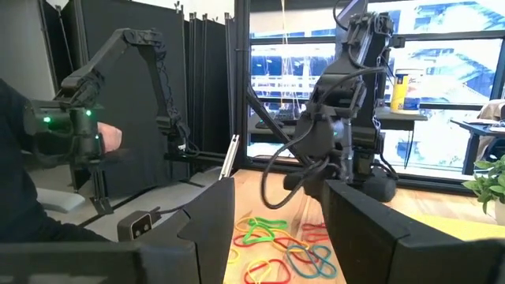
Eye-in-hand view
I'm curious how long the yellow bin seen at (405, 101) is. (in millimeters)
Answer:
About 174mm, I think.
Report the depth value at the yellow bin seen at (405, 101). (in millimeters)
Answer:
1030mm, roughly.
